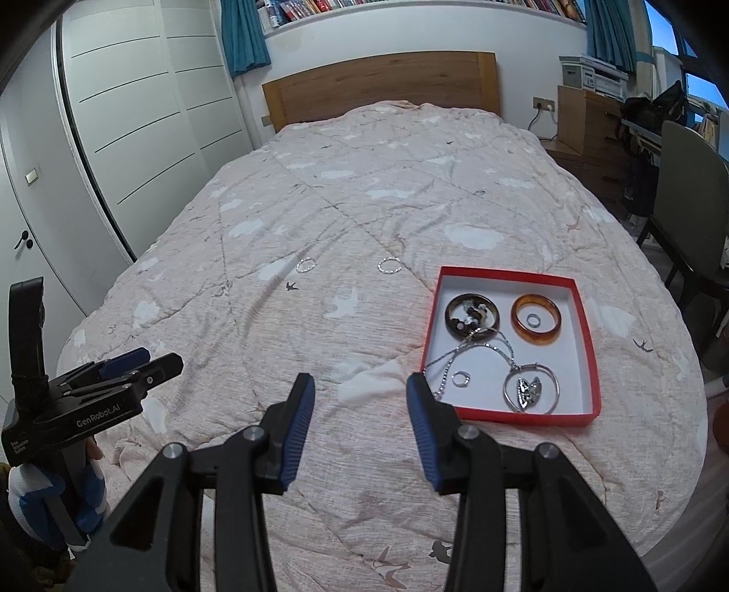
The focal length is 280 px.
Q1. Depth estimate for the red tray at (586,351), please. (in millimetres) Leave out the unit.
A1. 250

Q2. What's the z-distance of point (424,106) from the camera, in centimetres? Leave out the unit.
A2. 120.1

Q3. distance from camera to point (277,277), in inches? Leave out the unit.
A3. 18.7

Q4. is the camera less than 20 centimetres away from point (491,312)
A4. no

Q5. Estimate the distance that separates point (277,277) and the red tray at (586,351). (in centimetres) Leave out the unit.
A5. 48.2

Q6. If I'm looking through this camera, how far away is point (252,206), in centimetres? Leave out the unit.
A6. 76.0

